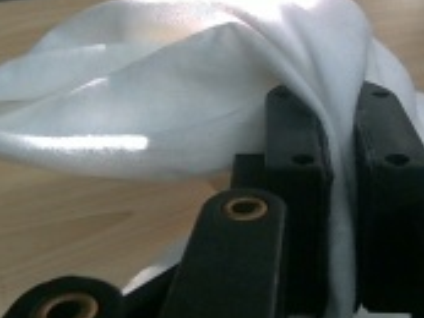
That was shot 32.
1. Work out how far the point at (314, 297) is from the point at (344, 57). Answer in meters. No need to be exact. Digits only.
0.05
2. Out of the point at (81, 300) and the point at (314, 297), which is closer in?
point at (81, 300)
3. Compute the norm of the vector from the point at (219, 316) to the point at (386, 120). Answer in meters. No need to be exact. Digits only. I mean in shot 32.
0.05
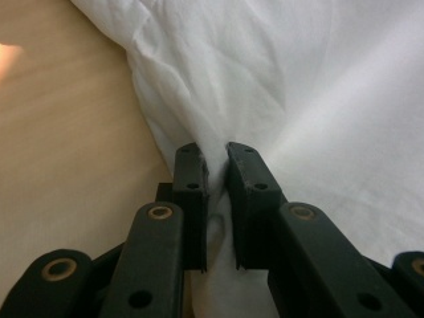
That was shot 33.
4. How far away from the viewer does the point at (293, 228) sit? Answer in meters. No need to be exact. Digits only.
0.07
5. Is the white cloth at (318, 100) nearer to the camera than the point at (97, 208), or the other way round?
point at (97, 208)
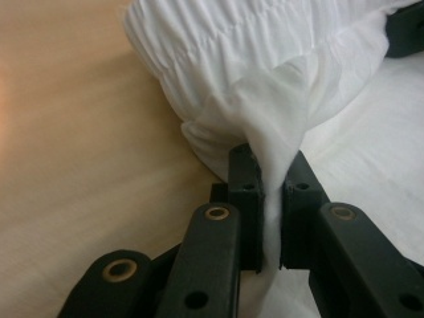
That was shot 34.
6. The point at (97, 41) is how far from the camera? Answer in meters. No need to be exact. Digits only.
0.15
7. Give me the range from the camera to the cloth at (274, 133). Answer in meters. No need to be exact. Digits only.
0.09
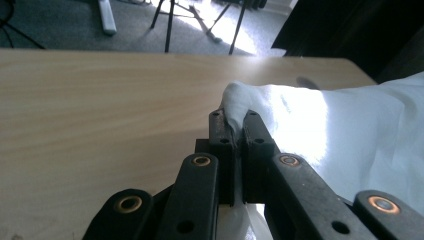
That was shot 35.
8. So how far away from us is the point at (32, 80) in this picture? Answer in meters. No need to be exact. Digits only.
0.22
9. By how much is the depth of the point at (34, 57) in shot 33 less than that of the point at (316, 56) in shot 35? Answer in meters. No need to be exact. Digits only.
1.40
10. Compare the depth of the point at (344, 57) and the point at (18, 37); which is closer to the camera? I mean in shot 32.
point at (344, 57)
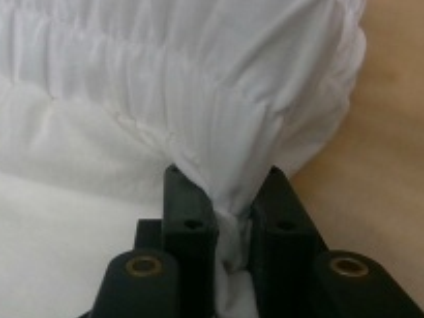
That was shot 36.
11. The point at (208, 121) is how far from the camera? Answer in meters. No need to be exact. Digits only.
0.09
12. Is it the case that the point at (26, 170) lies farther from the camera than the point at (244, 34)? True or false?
True.
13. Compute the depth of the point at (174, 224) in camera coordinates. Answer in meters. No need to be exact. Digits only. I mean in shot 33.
0.07
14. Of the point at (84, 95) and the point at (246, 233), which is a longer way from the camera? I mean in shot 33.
point at (84, 95)
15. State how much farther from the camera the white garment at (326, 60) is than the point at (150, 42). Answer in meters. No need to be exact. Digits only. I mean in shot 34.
0.02
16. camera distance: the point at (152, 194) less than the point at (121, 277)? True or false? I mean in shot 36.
False.
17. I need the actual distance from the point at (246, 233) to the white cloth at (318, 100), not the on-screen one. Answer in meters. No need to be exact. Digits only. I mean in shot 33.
0.09
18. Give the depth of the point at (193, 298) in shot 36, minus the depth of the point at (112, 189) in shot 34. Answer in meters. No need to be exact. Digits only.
-0.03
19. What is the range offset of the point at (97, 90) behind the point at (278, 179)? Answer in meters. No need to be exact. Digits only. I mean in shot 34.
0.05
